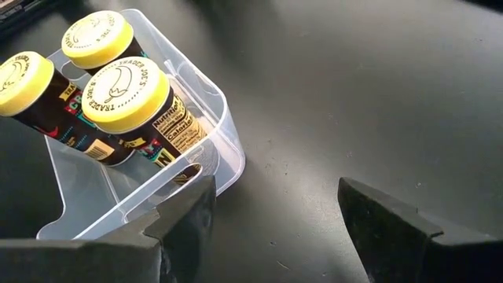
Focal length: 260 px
Should someone push the yellow-lidded jar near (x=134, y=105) rightward, as the camera sees it, to bring it within the gripper's reach?

yes

If the robot shifts sideways to the camera's right, does it go toward or away from the yellow-lidded jar?

away from

Which side of the lid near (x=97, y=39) do I put my fingers on to slide it closer to the gripper, left or right, in the camera view?

left

Which of the lid or the yellow-lidded jar leaves more empty space between itself and the bottom of the image?

the lid

After giving the photo a quarter turn to the right, is the gripper below or above the lid?

below

